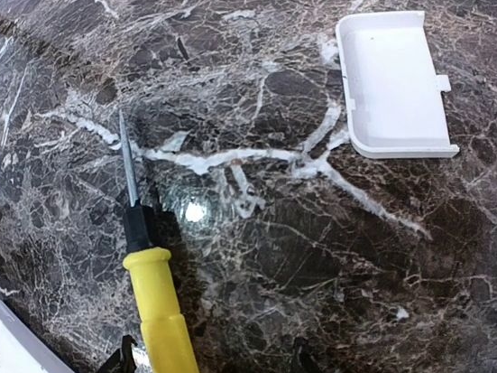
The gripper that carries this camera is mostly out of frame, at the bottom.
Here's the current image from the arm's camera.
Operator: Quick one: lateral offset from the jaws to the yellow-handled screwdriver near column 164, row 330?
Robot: It's 1.6cm to the left.
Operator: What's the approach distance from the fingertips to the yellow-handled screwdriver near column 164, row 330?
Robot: Roughly 1.2cm ahead of the tips.
